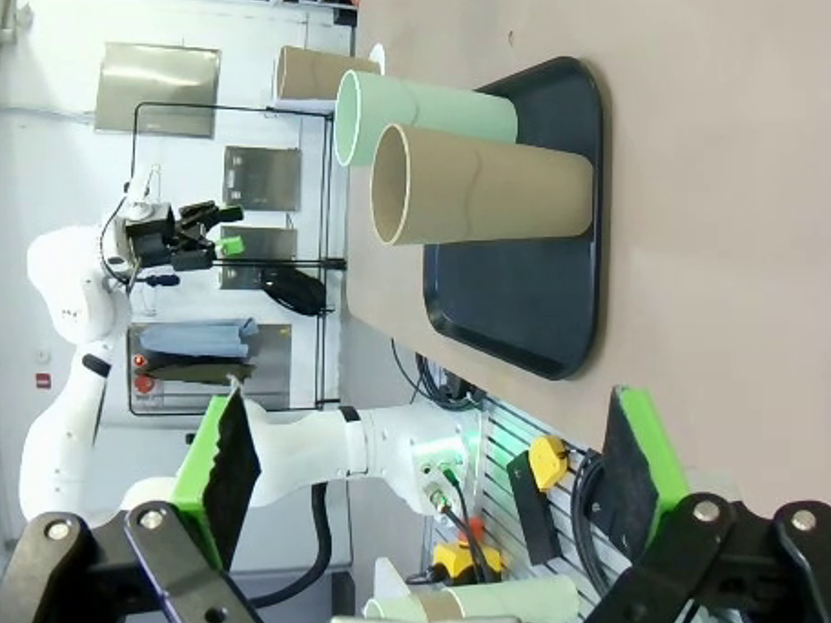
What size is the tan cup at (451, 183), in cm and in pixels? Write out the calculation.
Real size ≈ 16.7 cm
Endpoints: (372, 183), (593, 183)
Apparent size = 593 − 372 = 221 px
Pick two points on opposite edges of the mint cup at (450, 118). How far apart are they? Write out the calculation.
Real size ≈ 16.9 cm
Endpoints: (336, 118), (516, 118)
Apparent size = 516 − 336 = 180 px
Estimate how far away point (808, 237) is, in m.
0.310
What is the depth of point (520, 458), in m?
0.837
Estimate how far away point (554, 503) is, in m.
0.780
